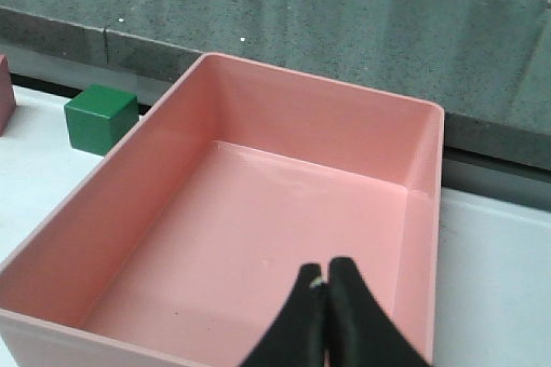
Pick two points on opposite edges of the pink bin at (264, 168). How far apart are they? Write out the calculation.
True size ≈ 24.8 cm
Edges: (33, 233), (435, 252)
Size in the image = √((435 - 33)² + (252 - 233)²) = 402 px
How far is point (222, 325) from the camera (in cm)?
38.8
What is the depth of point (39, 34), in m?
0.548
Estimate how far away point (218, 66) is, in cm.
51.6
